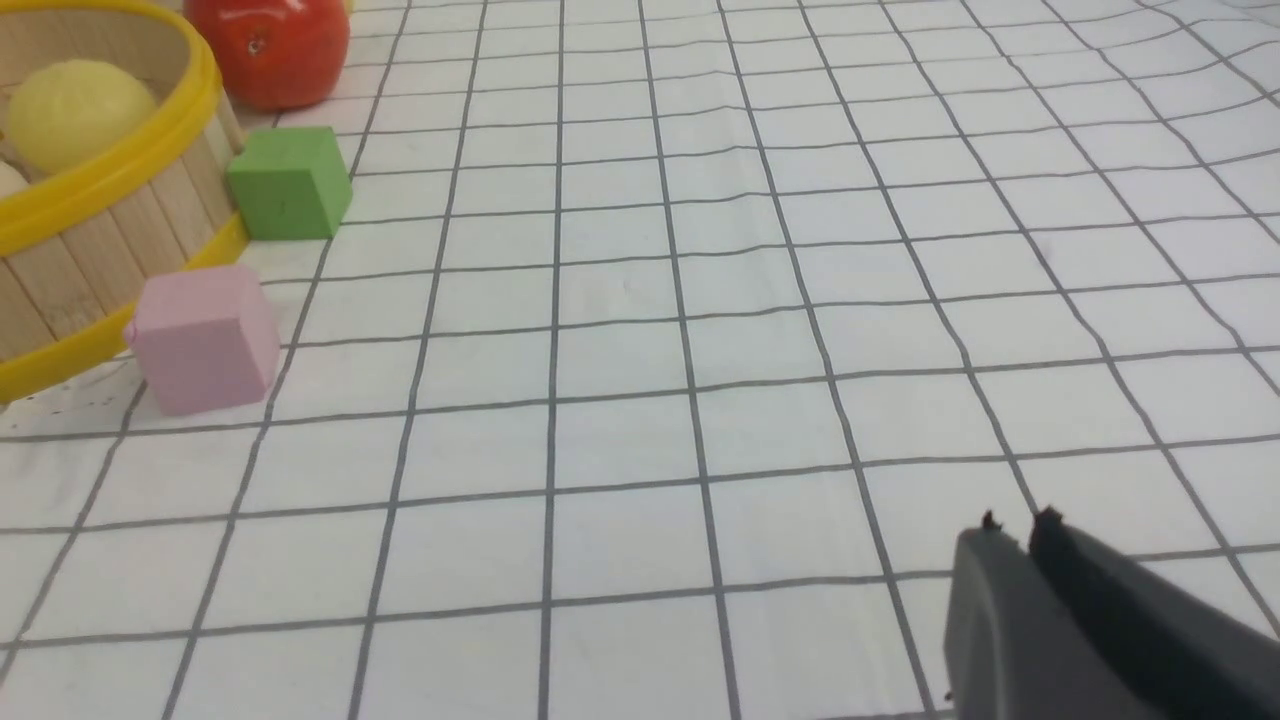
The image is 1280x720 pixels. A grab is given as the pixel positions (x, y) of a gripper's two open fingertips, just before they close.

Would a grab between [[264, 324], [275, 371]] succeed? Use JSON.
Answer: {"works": false, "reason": "finger_hits_object"}

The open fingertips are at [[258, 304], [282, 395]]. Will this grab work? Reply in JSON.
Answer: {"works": true}

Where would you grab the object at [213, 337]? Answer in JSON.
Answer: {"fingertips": [[134, 373], [308, 345]]}

